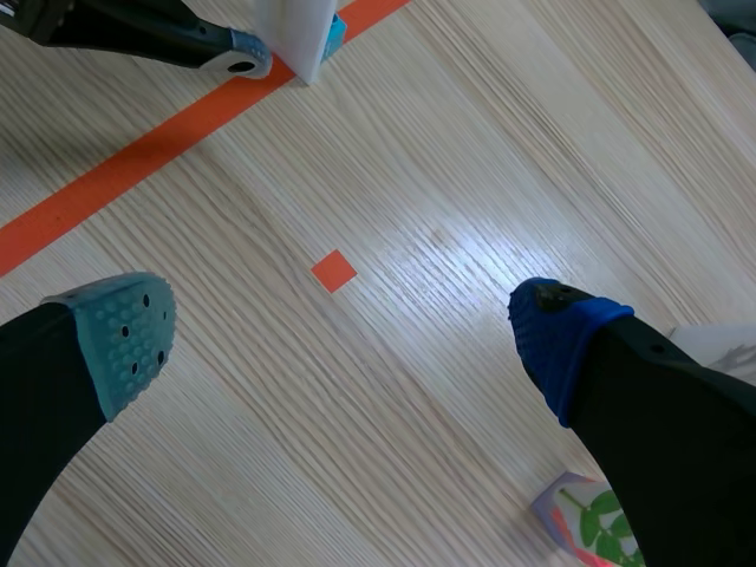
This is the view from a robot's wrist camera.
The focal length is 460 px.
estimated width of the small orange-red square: 19 mm.
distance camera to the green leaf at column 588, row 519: 241 mm.
